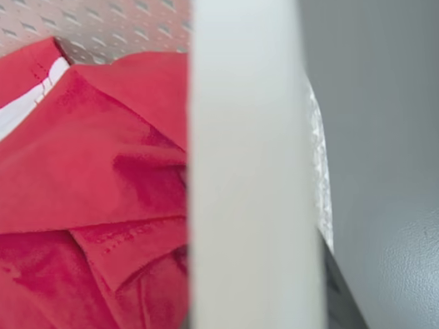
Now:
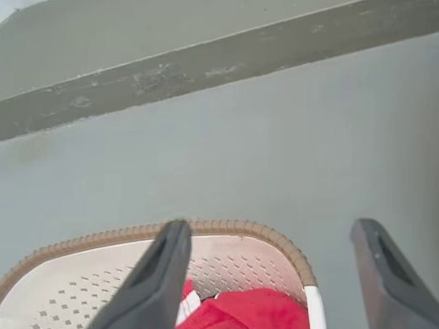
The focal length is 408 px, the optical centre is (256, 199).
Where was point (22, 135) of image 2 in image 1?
out of view
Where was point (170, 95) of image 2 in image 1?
out of view
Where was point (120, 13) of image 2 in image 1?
out of view
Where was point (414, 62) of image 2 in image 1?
out of view
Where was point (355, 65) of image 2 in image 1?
out of view
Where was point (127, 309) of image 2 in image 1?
on the gripper
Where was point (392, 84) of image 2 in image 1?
out of view
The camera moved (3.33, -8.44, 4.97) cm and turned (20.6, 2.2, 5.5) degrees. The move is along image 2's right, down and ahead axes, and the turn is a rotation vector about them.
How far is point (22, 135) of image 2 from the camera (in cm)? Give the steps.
In image 1: out of view, so can't triangulate
Depth ≈ 66.8 cm
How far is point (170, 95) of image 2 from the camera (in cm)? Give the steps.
In image 1: out of view, so can't triangulate
Depth ≈ 59.5 cm
